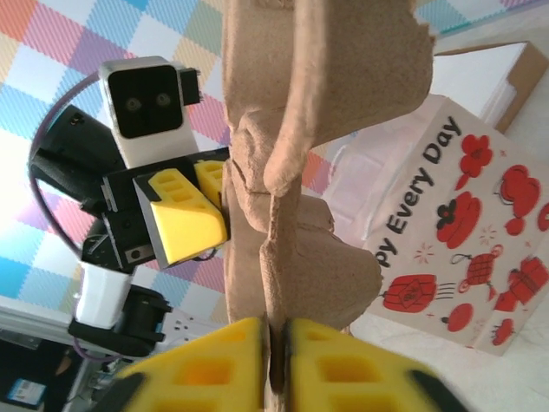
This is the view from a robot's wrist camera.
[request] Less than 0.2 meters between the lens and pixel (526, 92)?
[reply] Nope
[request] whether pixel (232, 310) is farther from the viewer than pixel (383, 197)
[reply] Nope
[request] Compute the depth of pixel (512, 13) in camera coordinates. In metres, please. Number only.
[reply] 0.640
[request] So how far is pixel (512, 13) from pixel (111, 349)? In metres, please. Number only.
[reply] 0.906
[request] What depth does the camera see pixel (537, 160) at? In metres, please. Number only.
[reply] 0.338
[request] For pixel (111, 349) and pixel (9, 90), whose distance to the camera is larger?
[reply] pixel (9, 90)
